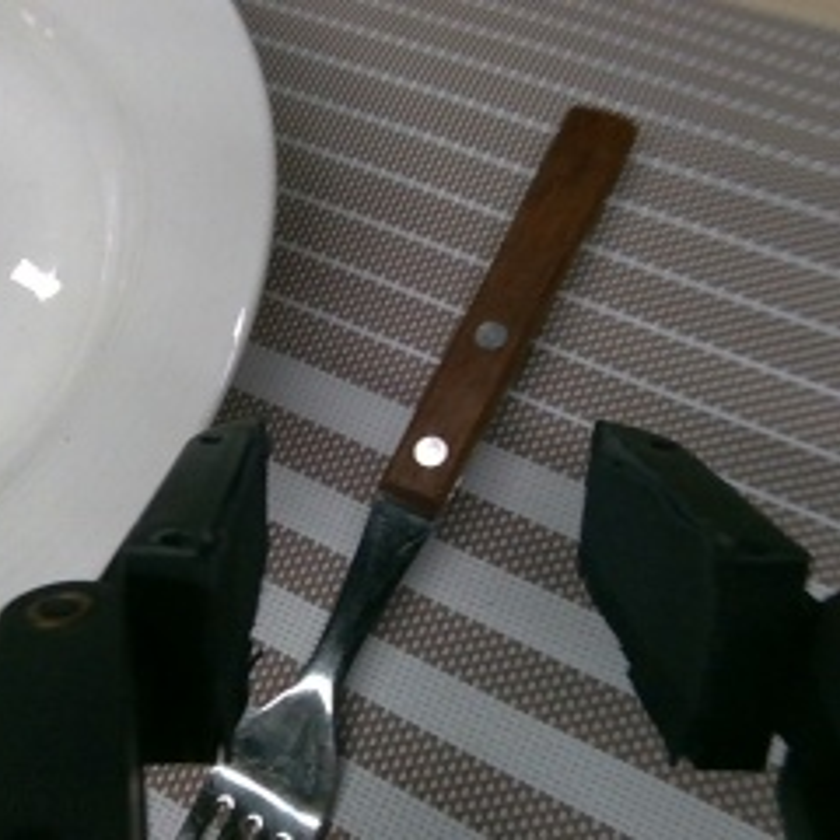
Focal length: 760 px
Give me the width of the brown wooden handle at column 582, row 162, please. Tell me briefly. About 0.6 inches, judging by the image.
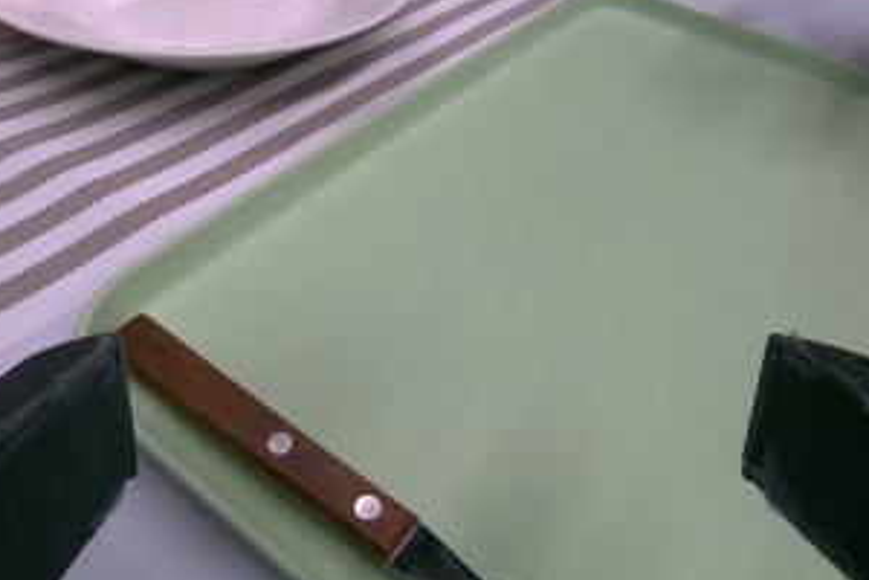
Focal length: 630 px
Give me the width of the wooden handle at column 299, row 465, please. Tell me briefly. About 0.5 inches, judging by the image.
